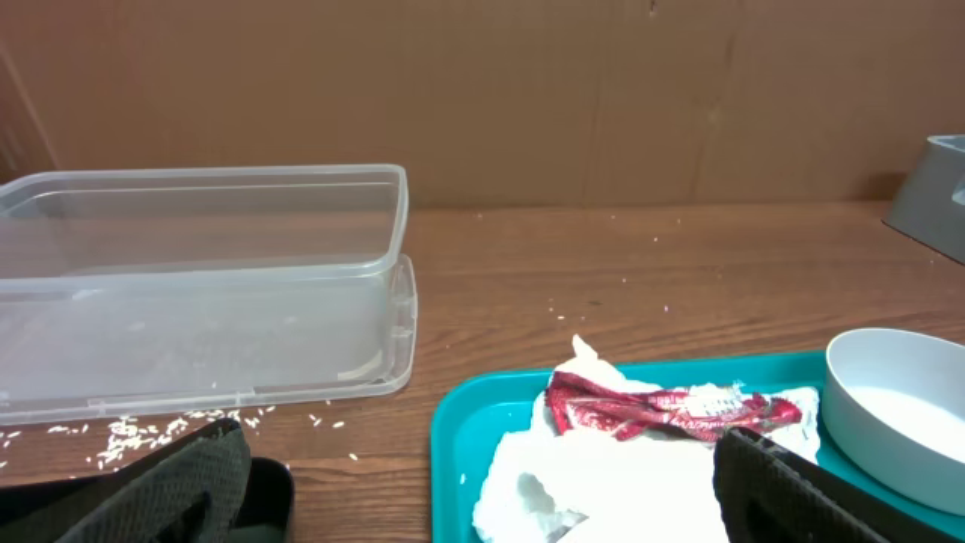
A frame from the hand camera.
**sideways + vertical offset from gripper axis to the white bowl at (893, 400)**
28 centimeters to the right; 15 centimeters down

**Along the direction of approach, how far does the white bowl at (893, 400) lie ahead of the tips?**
19 centimeters

